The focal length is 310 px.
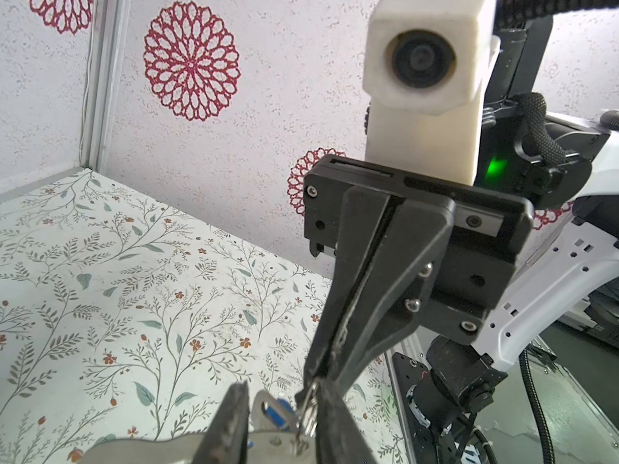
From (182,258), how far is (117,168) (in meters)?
0.344

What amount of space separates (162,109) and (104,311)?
0.441 meters

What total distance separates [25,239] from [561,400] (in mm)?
1116

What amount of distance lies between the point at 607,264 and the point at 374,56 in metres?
0.429

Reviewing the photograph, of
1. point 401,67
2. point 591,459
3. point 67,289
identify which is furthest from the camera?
point 591,459

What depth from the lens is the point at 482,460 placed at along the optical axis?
508 millimetres

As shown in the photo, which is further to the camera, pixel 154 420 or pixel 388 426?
pixel 388 426

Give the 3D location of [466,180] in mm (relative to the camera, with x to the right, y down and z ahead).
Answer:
(70, -22, 145)

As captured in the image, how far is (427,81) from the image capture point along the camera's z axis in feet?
0.334

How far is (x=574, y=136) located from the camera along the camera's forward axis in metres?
0.248

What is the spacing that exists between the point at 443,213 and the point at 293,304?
1.581 ft

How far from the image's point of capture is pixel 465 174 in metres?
0.142

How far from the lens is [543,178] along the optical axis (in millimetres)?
216

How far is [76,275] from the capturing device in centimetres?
41.8

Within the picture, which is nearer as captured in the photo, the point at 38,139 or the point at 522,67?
the point at 522,67

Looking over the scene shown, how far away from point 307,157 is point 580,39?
513mm

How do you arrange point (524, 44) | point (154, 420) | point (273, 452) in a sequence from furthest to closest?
point (154, 420), point (524, 44), point (273, 452)

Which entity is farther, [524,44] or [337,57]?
[337,57]

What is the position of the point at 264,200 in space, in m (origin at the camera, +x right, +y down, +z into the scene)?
(-0.112, -0.073, 0.727)

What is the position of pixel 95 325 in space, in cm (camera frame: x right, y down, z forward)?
(-27.6, 11.3, 37.4)

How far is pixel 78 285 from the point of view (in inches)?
15.95

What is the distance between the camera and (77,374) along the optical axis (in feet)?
1.056

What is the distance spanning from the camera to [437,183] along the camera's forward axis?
148mm
